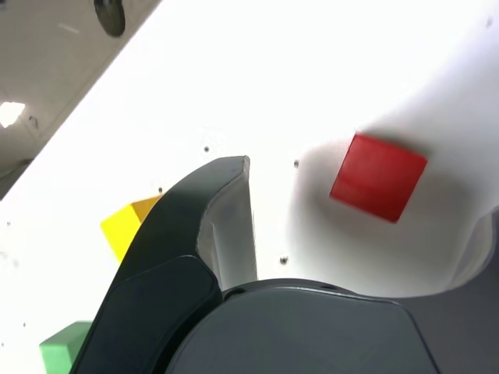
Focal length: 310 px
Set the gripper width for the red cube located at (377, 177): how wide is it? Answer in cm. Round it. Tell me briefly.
The red cube located at (377, 177) is approximately 4 centimetres in width.
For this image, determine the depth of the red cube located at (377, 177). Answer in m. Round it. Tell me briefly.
The range from the camera to the red cube located at (377, 177) is 0.18 metres.
